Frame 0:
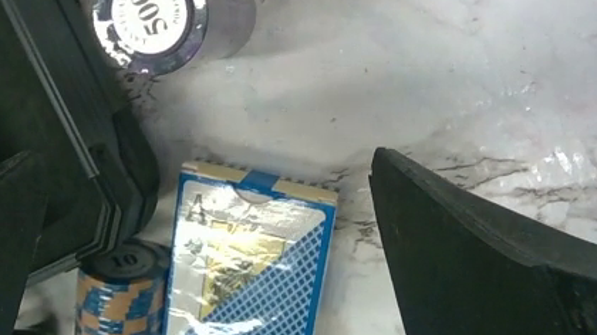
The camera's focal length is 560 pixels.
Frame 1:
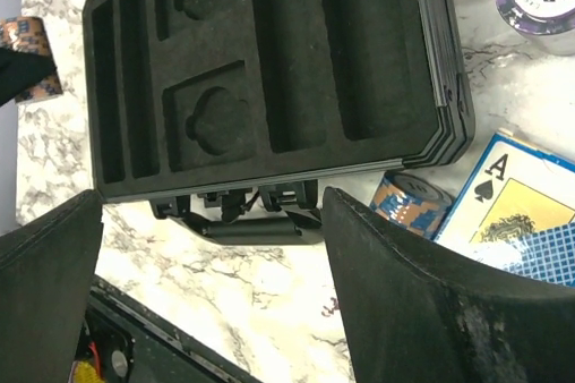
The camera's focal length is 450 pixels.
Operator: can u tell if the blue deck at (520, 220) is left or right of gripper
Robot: Right.
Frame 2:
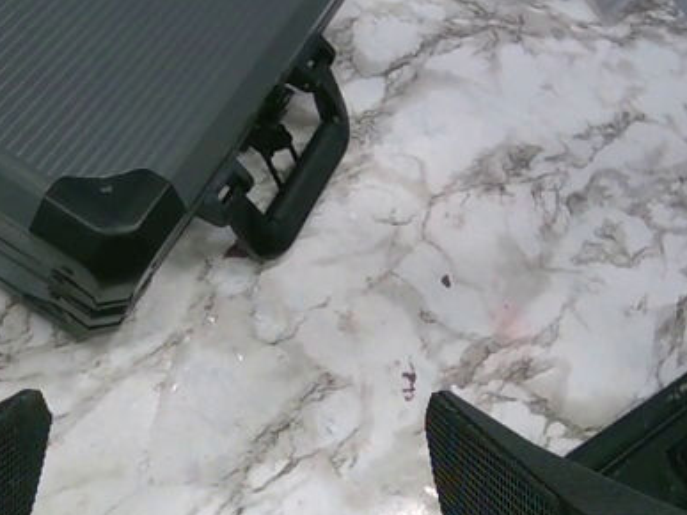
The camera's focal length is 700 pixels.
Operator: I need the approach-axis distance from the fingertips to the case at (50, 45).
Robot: Roughly 0.212 m.
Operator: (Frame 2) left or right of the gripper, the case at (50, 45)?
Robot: Left.
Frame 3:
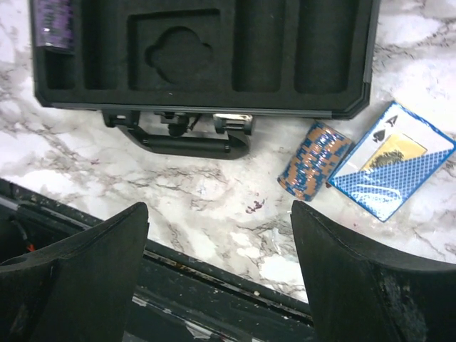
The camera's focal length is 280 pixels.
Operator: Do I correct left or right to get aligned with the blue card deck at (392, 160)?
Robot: Right.
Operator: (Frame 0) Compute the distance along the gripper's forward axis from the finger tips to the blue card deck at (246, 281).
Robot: Roughly 0.008 m.
